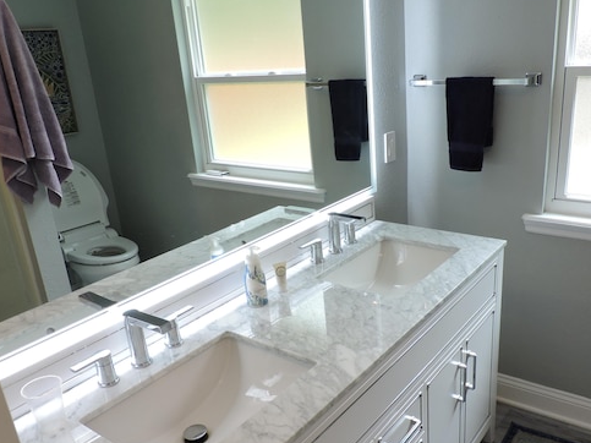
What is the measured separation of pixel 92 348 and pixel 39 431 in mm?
255

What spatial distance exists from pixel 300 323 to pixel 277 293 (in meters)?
0.24

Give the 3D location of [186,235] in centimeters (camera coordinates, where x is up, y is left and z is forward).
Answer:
(-4, 31, 160)

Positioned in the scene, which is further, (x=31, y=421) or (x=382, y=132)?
(x=382, y=132)

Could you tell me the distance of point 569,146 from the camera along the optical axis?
2.09 meters

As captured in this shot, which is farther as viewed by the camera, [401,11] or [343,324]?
[401,11]

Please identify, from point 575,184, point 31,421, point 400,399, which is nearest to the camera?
point 31,421

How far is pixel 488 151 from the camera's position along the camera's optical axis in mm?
2244

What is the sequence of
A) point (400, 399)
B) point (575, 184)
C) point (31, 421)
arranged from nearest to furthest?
point (31, 421) < point (400, 399) < point (575, 184)

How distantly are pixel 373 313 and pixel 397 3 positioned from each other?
136cm

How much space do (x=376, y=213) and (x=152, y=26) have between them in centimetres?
123

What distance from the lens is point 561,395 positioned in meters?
2.30

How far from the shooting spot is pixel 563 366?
7.46 feet

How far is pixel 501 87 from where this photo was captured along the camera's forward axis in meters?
2.16

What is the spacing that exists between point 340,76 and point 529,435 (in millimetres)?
1636

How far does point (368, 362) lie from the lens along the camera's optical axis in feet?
4.27

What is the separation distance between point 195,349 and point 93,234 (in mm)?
373

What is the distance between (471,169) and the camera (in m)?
2.24

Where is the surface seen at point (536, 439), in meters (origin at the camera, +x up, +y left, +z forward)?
(-0.90, -0.99, 2.21)

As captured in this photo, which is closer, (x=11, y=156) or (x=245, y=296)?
(x=11, y=156)

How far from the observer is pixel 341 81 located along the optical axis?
2.09 m

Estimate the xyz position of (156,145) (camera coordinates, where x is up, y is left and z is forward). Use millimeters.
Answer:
(201, 368, 1525)

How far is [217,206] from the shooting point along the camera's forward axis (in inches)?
65.8
